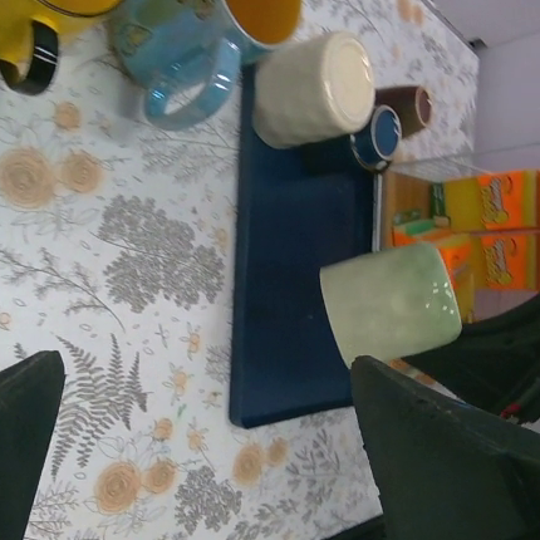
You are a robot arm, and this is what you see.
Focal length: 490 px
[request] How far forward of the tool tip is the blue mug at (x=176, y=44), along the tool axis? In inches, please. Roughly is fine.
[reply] 10
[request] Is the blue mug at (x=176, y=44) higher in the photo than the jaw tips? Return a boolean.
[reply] True
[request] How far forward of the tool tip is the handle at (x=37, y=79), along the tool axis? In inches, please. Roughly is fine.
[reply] 7
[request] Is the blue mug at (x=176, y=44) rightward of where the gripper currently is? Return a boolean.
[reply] False
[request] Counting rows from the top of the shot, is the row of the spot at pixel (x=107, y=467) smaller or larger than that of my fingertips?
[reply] Larger
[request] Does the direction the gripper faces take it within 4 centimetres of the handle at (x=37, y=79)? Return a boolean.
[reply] False
